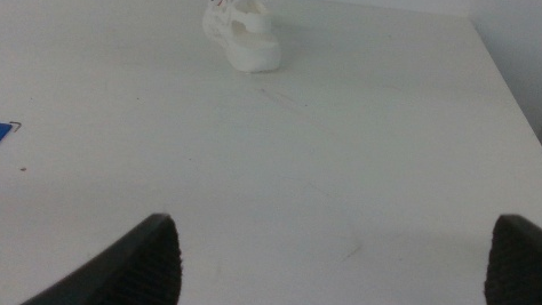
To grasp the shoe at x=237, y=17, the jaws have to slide left.
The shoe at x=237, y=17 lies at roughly 0.465 m from the camera.
